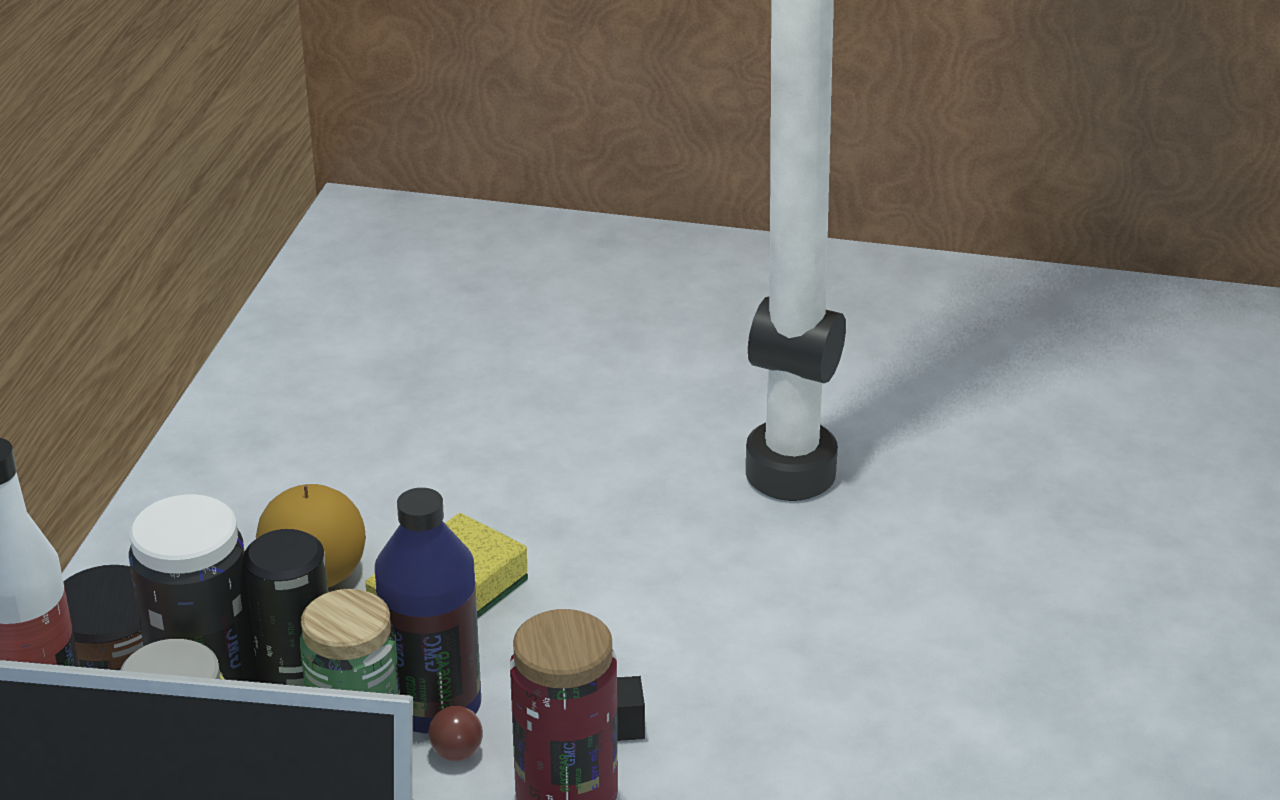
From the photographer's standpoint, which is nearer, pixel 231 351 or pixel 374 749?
pixel 374 749

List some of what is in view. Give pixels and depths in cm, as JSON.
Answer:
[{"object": "ball", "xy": [455, 733], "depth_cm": 147.8}]

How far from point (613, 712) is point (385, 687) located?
15.4 cm

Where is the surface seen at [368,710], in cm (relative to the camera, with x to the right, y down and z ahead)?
(-15.2, 17.4, 125.3)

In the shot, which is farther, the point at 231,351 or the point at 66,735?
the point at 231,351

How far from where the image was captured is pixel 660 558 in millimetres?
1678

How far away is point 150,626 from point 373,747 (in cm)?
28.0

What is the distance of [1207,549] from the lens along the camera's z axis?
5.534 feet

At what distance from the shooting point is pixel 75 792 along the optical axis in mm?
1292

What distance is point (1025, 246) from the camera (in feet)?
6.641

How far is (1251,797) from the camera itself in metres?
1.473

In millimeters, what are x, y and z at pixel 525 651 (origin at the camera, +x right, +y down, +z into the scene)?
(-71, 156, 1385)

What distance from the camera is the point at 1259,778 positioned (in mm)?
1487

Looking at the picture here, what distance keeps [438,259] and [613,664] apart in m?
0.714

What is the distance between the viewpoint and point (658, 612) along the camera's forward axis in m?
1.627

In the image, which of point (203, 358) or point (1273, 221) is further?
point (203, 358)

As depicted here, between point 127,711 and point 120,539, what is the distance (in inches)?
17.46

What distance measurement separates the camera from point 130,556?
57.68 inches
